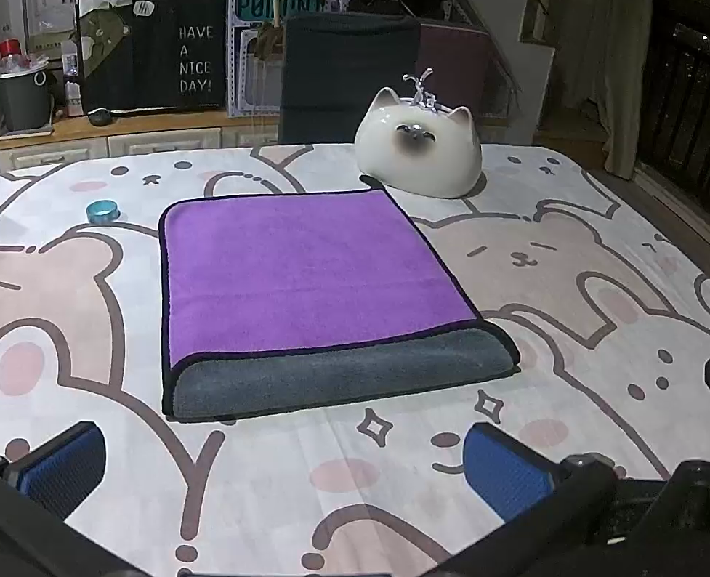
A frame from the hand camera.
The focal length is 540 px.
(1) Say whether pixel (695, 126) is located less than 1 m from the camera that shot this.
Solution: Nope.
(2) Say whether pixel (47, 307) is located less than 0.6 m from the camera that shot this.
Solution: Yep.
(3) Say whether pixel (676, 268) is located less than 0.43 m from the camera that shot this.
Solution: Nope.
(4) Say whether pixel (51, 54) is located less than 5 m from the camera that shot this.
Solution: Yep.
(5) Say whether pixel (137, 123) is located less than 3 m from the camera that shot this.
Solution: Yep.
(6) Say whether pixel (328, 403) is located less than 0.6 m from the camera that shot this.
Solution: Yep.
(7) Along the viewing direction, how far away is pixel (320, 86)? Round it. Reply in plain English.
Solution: Pixel (320, 86) sits about 1.4 m away.
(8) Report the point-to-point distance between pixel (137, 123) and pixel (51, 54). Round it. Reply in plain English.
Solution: Looks like 0.6 m.
